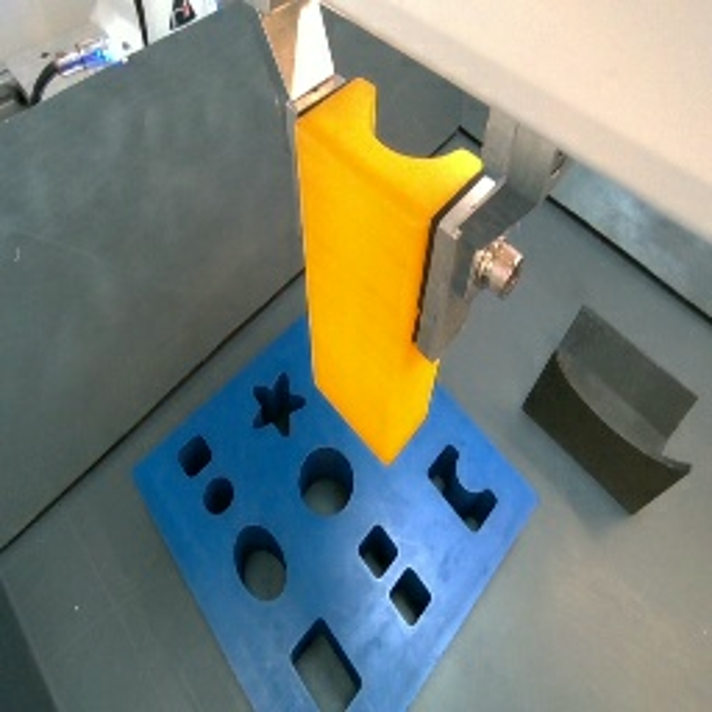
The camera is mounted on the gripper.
how far away is the spot at <643, 293> from the camera in this shot
Give it in mm.
Roughly 508mm.

i need the depth for the spot at <688, 410>
Give it in mm.
About 412mm.

what's the gap in depth from the blue board at <301, 571> to the spot at <207, 118>
Give it in mm.
99mm, approximately.

Length of the straight line joining the spot at <265, 129> and the blue board at <301, 571>? Give it in mm.
Roughly 327mm in a straight line.

